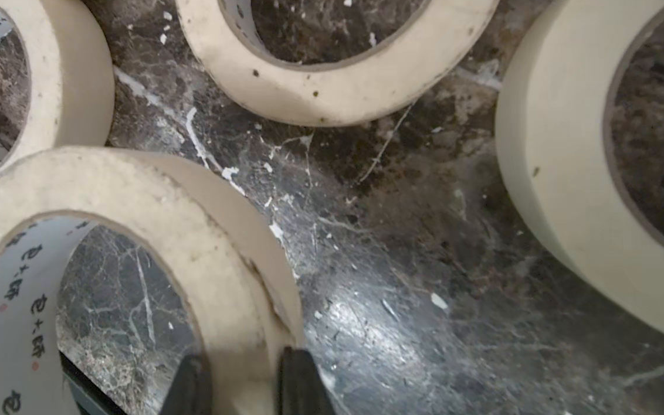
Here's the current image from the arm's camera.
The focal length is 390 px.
How far away does the spot at pixel 113,394 sit from the point where this was shot? Use centimeters. Answer in a sentence.
Answer:
I'd say 21.2 centimeters.
How far away does the spot at pixel 369,31 sit from the point where this was shot? Use centimeters. Answer in a sentence.
Answer:
I'd say 16.2 centimeters.
How far away does the spot at pixel 387,160 sit from the point where this was shot? Use centimeters. Answer in a sentence.
Answer:
I'd say 17.1 centimeters.
